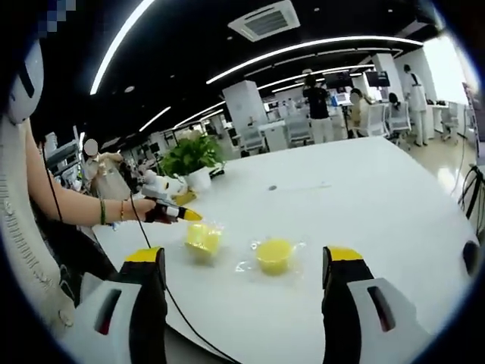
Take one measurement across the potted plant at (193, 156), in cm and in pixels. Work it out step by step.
True size ~ 26.2 cm
Endpoints: (183, 176), (206, 135)
Size in pixels = sqrt((206 - 183)**2 + (176 - 135)**2) = 47 px
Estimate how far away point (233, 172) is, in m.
1.062
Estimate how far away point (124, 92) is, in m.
2.467
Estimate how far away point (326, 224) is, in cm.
36.6
